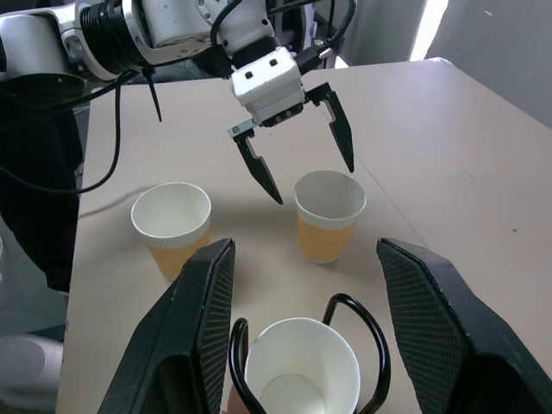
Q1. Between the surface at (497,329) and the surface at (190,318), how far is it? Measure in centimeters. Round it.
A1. About 6 centimeters apart.

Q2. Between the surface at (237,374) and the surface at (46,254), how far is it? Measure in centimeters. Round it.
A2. About 95 centimeters apart.

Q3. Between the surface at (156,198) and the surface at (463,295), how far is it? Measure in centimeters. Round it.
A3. About 30 centimeters apart.

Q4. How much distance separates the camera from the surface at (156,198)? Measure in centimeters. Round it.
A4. Around 33 centimeters.

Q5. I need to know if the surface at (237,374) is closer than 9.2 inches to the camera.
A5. yes

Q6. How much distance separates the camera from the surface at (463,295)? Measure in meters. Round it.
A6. Somewhere near 0.07 meters.

